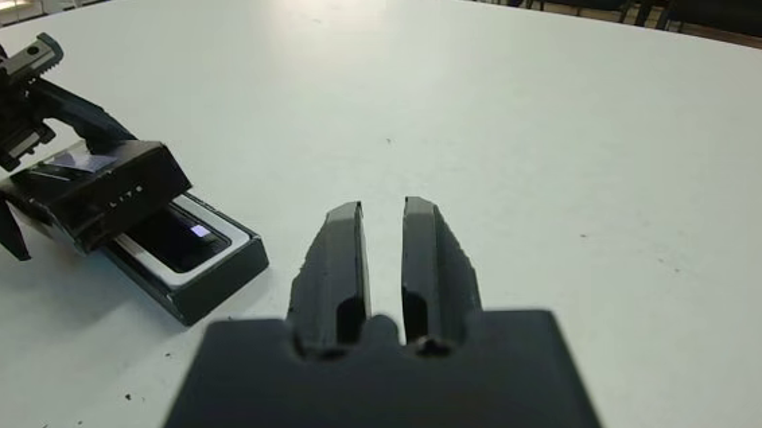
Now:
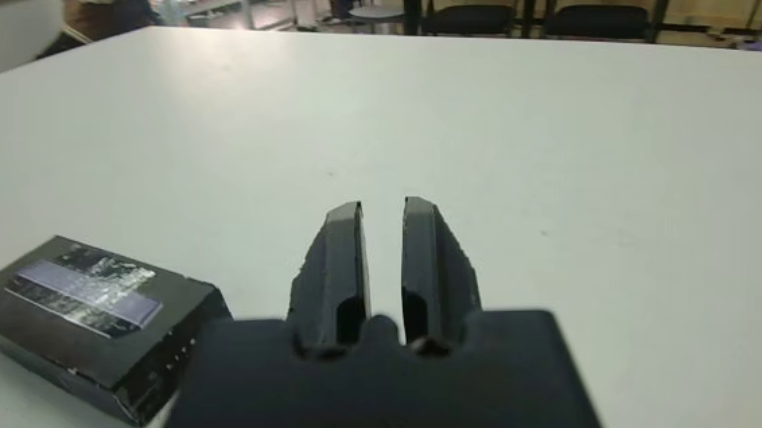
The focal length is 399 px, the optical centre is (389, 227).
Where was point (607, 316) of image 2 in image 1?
[626, 330]
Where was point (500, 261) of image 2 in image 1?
[533, 256]
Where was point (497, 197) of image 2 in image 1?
[549, 191]
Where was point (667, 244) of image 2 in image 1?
[715, 272]
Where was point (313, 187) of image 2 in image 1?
[372, 152]
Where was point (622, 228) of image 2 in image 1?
[672, 247]
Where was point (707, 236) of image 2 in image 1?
out of view
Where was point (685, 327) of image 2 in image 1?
[704, 359]
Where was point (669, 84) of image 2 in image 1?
out of view
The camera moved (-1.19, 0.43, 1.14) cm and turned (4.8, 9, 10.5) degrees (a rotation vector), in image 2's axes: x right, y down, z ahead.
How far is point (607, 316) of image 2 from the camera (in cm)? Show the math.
In image 1: (626, 330)
Lens distortion: small
Without the rotation = (626, 330) rotated by (-4.8, -9, -10.5) degrees = (568, 319)
Disparity in x = 568 - 607 = -39 px
Pixels from centre = 568 - 389 = 179 px
Depth = (focal length * move right - pixels from centre * move ahead) / disparity = (399 * (-1.19) - 179 * 1.14) / (-39) = (-474.81 - 204.06) / (-39) = -678.87 / (-39) = 17.4 cm
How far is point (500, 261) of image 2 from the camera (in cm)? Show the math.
In image 1: (533, 256)
Lens distortion: small
Without the rotation = (533, 256) rotated by (-4.8, -9, -10.5) degrees = (472, 267)
Disparity in x = 472 - 500 = -28 px
Pixels from centre = 472 - 389 = 83 px
Depth = (focal length * move right - pixels from centre * move ahead) / disparity = (399 * (-1.19) - 83 * 1.14) / (-28) = (-474.81 - 94.62) / (-28) = -569.43 / (-28) = 20.3 cm
